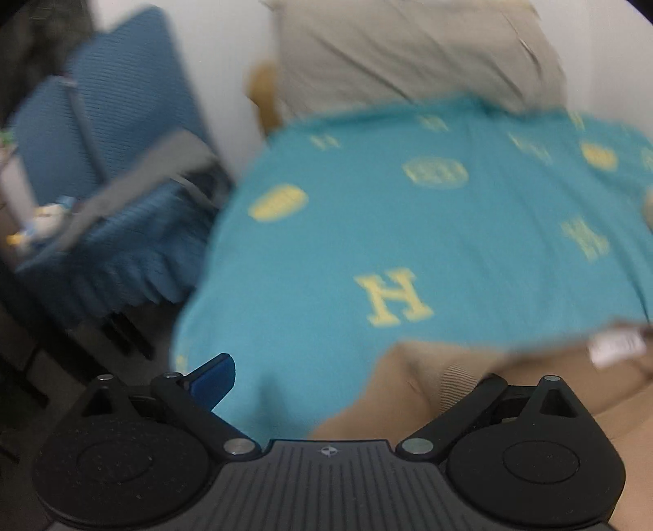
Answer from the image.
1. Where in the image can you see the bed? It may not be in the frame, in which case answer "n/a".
367,228
